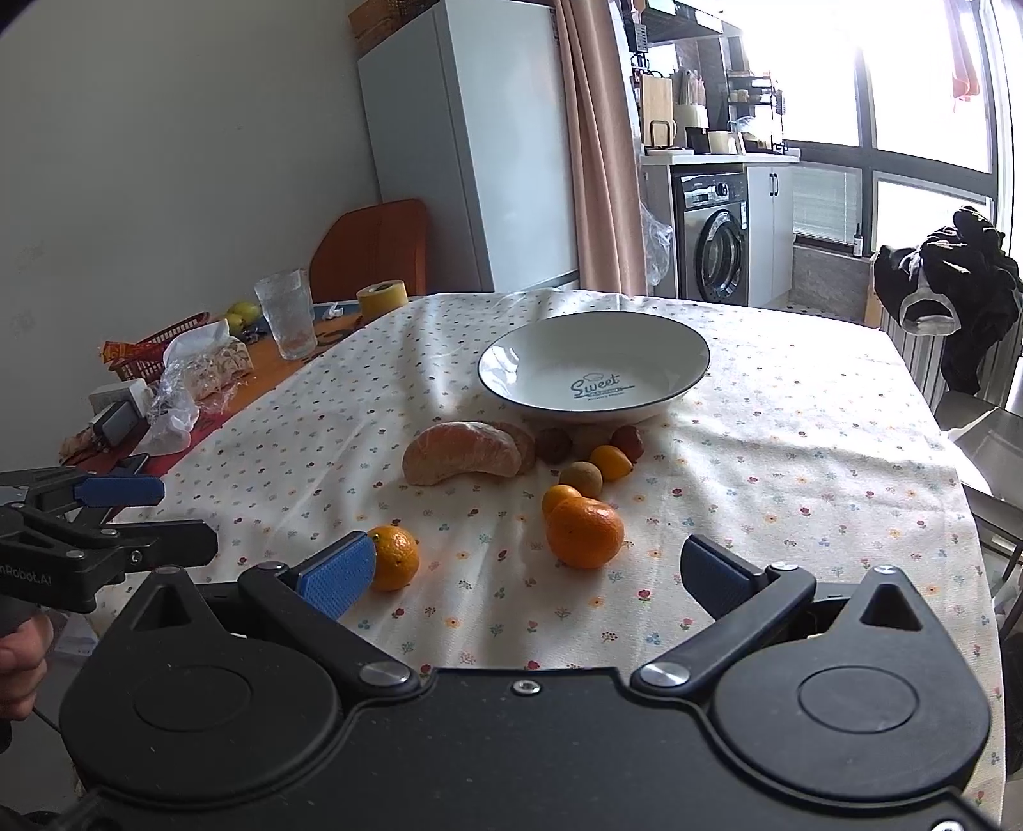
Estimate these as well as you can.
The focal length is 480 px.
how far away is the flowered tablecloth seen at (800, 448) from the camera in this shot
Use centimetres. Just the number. 31.7
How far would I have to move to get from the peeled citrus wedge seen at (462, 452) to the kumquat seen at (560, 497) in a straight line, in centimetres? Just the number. 9.0
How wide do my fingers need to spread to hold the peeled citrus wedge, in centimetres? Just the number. 3.9
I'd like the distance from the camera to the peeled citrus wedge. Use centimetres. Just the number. 34.1
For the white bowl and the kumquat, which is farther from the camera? white bowl
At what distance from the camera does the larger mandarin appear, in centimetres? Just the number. 24.9
